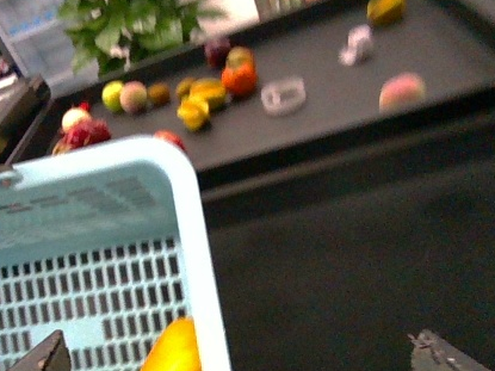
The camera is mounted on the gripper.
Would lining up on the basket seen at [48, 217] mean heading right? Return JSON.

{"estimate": false}

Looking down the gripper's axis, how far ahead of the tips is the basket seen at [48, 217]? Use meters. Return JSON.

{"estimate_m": 0.281}

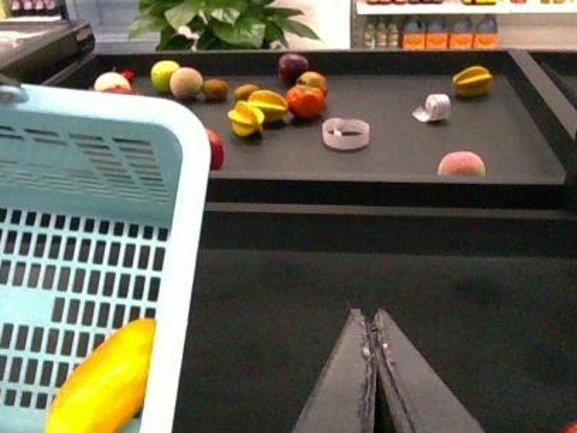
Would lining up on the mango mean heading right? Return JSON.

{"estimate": false}

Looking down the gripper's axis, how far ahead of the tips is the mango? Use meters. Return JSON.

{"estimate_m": 0.214}

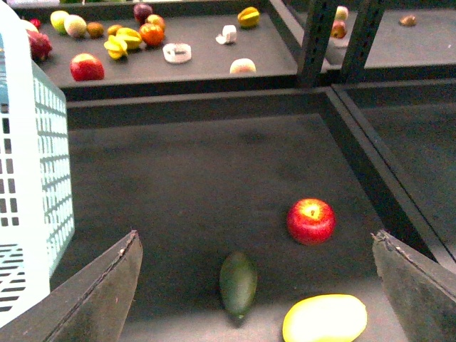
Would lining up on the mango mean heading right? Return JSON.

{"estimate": true}

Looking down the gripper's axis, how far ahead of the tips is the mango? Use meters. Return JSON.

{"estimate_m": 0.155}

